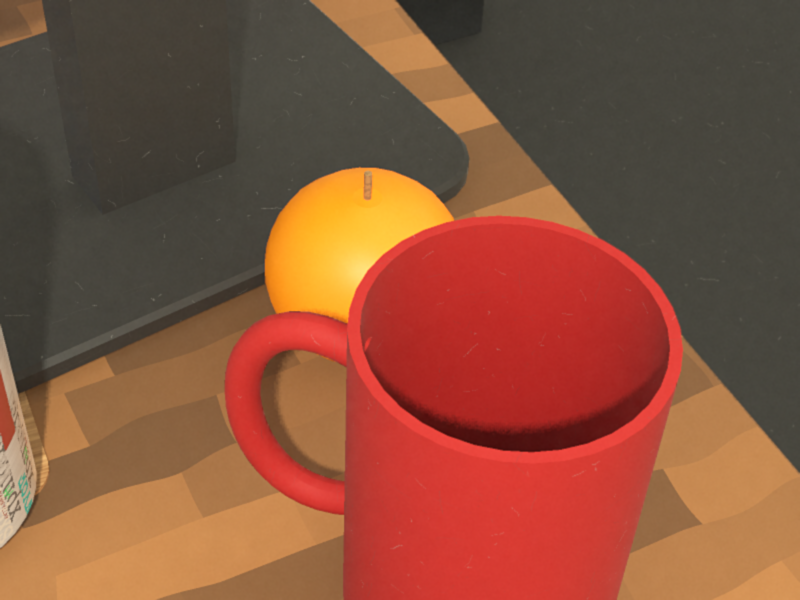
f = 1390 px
What's the camera's distance to the spot at pixel <299, 305>? Reply in plain English. Roughly 17.2 in from the viewpoint.
how far the spot at pixel <416, 378> from the mug located at <487, 376>
Reply in plain English. My estimate is 0.9 in.
Of the spot at pixel <12, 241> and the mug located at <487, 376>, which sits deeper in the scene? Reply in plain English. It would be the spot at pixel <12, 241>.
What depth does the camera see the spot at pixel <700, 514> at? Reply in plain English. Its depth is about 17.0 in.
What's the range from the camera to the spot at pixel <215, 132>? Reply in plain English. 20.0 in, roughly.
Can you tell me whether the spot at pixel <416, 378> or the spot at pixel <501, 503> is closer to the camera? Reply in plain English. The spot at pixel <501, 503> is closer.
Measure how far the spot at pixel <12, 241> and the spot at pixel <403, 457> are from each other. Reply in plain English. About 9.0 in.
